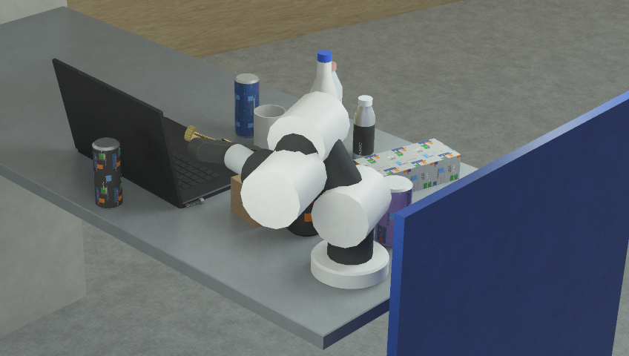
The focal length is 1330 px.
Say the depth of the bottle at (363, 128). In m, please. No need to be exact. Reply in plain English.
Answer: It's 2.8 metres away.
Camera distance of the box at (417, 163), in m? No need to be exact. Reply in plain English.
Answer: It's roughly 2.7 metres from the lens.
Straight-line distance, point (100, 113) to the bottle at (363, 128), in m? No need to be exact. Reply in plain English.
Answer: Straight line: 0.5 metres.
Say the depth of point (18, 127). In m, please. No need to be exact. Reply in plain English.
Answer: 2.9 metres from the camera.
